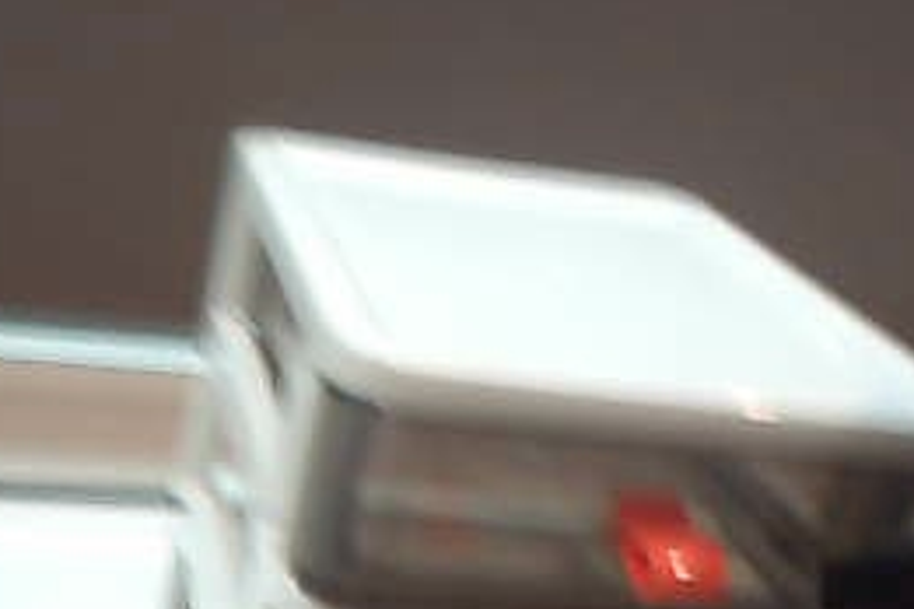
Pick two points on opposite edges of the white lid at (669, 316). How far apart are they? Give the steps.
True span ≈ 14.1 cm
Endpoints: (275, 261), (909, 351)
Span in the image = √((909 − 275)² + (351 − 261)²) = 640 px
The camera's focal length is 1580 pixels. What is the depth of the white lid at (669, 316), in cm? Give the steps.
Distance = focal length × true span / span in the image = 1580 × 14.1 / 640 = 34.8 cm
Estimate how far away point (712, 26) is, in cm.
65.1
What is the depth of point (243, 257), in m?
0.40
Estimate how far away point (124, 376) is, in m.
0.68
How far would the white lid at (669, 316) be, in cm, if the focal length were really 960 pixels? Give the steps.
Distance = focal length × true span / span in the image = 960 × 14.1 / 640 = 21.1 cm
